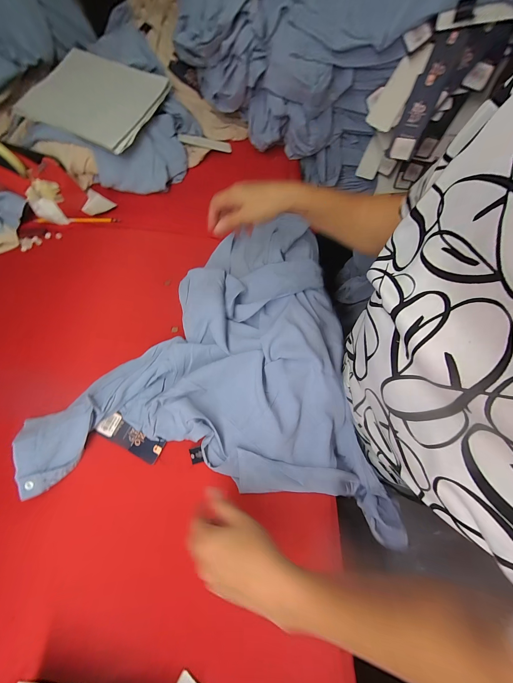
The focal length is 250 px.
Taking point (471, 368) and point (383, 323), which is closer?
point (471, 368)

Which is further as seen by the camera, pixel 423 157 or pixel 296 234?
pixel 423 157

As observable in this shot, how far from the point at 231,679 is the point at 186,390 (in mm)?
378

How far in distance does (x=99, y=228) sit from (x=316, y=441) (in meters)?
0.596

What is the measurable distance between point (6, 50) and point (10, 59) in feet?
0.045

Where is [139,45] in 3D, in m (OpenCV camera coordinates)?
(-0.245, -0.617, 0.520)

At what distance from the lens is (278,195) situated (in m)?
0.343

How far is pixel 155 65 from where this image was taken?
53.4 cm

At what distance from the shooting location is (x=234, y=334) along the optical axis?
434 mm

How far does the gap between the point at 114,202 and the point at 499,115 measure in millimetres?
622

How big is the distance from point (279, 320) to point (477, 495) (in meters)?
0.315

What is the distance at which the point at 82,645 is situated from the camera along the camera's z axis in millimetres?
314

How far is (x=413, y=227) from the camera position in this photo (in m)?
0.236

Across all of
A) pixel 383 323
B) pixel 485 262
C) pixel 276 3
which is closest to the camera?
pixel 485 262

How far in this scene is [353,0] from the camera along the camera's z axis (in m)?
0.411

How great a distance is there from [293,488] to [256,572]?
0.488 ft

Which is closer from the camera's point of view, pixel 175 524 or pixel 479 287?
pixel 479 287

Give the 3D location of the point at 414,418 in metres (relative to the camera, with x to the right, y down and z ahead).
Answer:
(0.142, 0.070, 0.223)

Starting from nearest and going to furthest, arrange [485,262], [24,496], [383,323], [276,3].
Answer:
[485,262] < [383,323] < [24,496] < [276,3]

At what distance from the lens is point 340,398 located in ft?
1.327

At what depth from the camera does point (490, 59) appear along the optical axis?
40.3cm

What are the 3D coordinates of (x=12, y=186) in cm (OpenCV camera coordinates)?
(-48.3, -30.6, 48.6)

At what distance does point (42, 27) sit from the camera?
56.9cm
